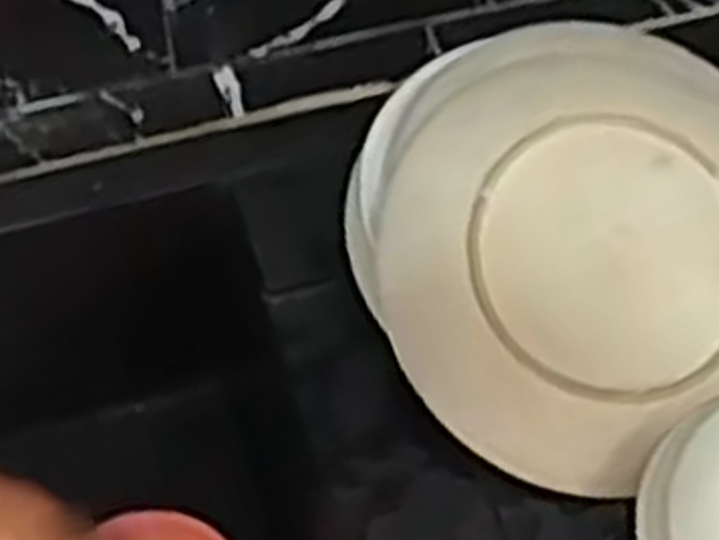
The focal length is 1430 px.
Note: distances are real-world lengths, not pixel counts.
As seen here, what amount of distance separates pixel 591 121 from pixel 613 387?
0.440ft

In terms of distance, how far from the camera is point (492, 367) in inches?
27.32

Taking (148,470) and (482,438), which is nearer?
(482,438)

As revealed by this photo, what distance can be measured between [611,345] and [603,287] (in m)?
0.03

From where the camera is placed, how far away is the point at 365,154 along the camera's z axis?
78.5 centimetres

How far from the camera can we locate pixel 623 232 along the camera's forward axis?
0.70 metres

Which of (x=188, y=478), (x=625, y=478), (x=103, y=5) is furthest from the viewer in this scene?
(x=188, y=478)

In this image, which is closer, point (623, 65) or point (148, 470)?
point (623, 65)

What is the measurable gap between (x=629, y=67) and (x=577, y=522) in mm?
237

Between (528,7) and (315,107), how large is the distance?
14.9 centimetres

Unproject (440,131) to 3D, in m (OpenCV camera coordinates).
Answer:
(0.041, -0.070, 0.731)

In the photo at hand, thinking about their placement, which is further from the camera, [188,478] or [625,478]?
[188,478]

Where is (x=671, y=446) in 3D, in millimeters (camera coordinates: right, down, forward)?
(149, 84, 671)

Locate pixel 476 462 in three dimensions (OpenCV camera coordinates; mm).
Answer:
(58, 95, 699)

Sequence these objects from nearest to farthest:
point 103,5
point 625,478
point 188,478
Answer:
point 625,478, point 103,5, point 188,478

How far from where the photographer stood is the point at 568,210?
700 millimetres

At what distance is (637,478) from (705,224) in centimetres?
13.4

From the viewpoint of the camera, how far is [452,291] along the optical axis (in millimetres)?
700

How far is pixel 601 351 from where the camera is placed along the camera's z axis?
0.69m

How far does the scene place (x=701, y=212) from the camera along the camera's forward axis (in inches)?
28.02

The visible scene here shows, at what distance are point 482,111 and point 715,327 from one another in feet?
0.52

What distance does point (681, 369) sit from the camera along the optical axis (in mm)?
689

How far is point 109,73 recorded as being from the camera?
0.79 metres
